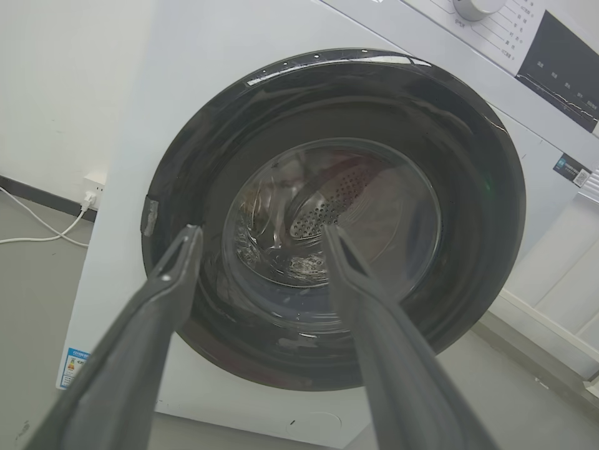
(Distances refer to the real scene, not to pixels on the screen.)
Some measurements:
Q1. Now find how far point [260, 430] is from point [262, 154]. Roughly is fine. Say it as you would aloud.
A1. fifty-eight centimetres

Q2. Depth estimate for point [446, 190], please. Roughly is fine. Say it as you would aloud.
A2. forty-one centimetres

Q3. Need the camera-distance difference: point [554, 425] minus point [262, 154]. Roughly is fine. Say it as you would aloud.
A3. eighty-two centimetres

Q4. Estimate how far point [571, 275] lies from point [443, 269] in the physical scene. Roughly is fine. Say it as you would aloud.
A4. one hundred forty-five centimetres

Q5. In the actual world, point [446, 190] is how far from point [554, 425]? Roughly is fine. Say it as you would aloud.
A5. one hundred thirty-four centimetres

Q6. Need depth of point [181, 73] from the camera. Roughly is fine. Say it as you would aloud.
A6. thirty-two centimetres

